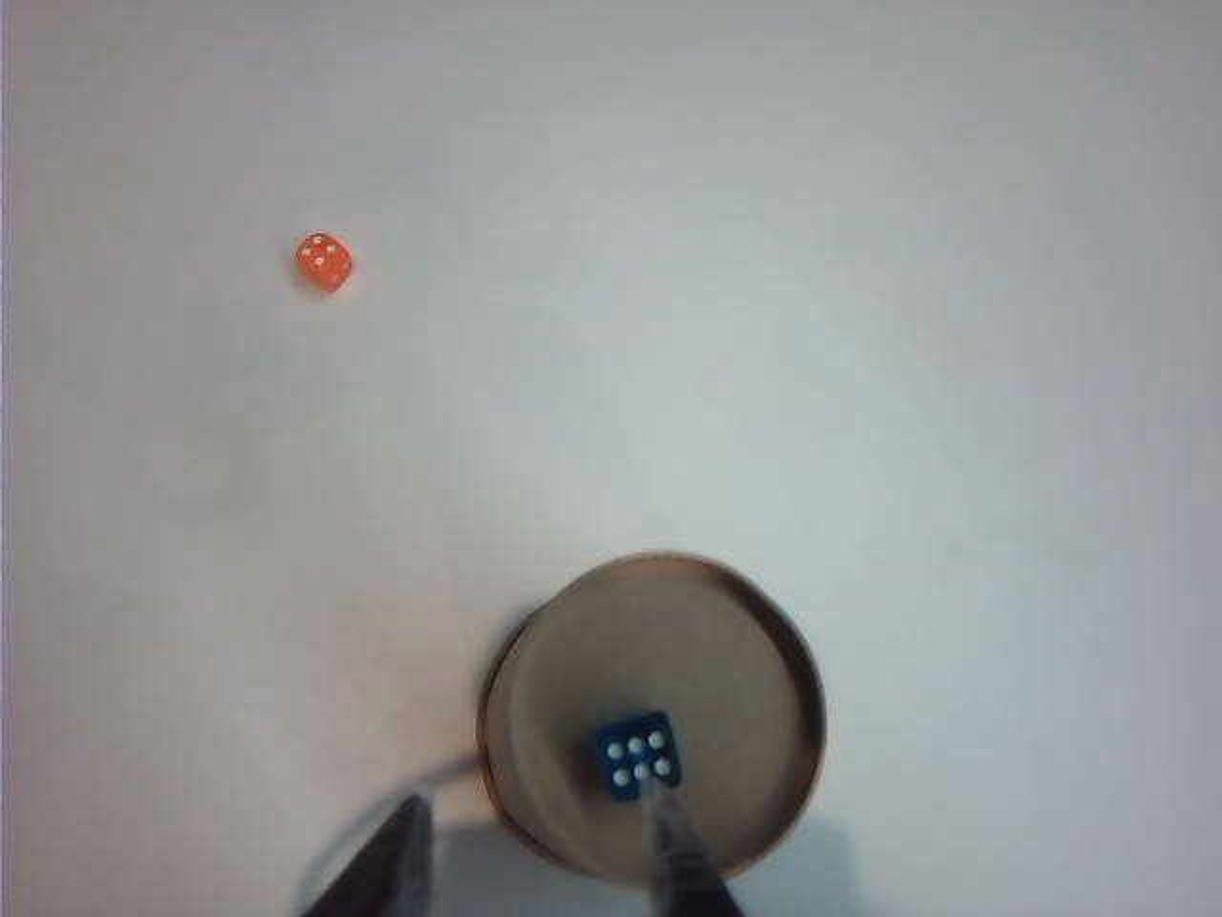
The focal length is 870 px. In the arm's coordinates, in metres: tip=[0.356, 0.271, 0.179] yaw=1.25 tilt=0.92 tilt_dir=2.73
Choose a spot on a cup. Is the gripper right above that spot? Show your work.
Cup: pixel (736, 671)
Spot straight below the gripper: (533, 792)
Error right in the picture ≈ 0.033 m
Error up in the picture ≈ 0.019 m
Picture right, in the arm's axes = (cos(yaw), sin(yaw)) = (cos(1.25), sin(1.25)) = (0.315, 0.949)
Picture up, in the arm's axes = (-sin(yaw), cos(yaw)) = (-0.949, 0.315)
Move = error right * picture right + error up * picture up = 0.033 * (0.315, 0.949) + 0.019 * (-0.949, 0.315) = (-0.008, 0.037) m
Goal = tip + move = (0.356, 0.271) + (-0.008, 0.037) = (0.348, 0.308) m
Distance to move = sqrt((-0.008)^2 + 0.037^2) = 0.038 m
Lined up (within 0.02 m)? 0.038 >= 0.02, so no
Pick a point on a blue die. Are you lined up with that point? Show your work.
Blue die: pixel (634, 751)
Spot straight below the gripper: (533, 792)
Error right in the picture ≈ 0.015 m
Error up in the picture ≈ 0.006 m
Picture right, in the arm's axes = (cos(yaw), sin(yaw)) = (cos(1.25), sin(1.25)) = (0.315, 0.949)
Picture up, in the arm's axes = (-sin(yaw), cos(yaw)) = (-0.949, 0.315)
Move = error right * picture right + error up * picture up = 0.015 * (0.315, 0.949) + 0.006 * (-0.949, 0.315) = (-0.001, 0.016) m
Goal = tip + move = (0.356, 0.271) + (-0.001, 0.016) = (0.355, 0.287) m
Distance to move = sqrt((-0.001)^2 + 0.016^2) = 0.016 m
Lined up (within 0.02 m)? 0.016 < 0.02, so yes
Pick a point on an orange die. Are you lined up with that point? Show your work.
Orange die: pixel (323, 260)
Spot straight below the gripper: (533, 792)
Error right in the picture ≈ -0.066 m
Error up in the picture ≈ 0.139 m
Picture right, in the arm's axes = (cos(yaw), sin(yaw)) = (cos(1.25), sin(1.25)) = (0.315, 0.949)
Picture up, in the arm's axes = (-sin(yaw), cos(yaw)) = (-0.949, 0.315)
Move = error right * picture right + error up * picture up = -0.066 * (0.315, 0.949) + 0.139 * (-0.949, 0.315) = (-0.153, -0.019) m
Goal = tip + move = (0.356, 0.271) + (-0.153, -0.019) = (0.203, 0.252) m
Distance to move = sqrt((-0.153)^2 + (-0.019)^2) = 0.154 m
Lined up (within 0.02 m)? 0.154 >= 0.02, so no
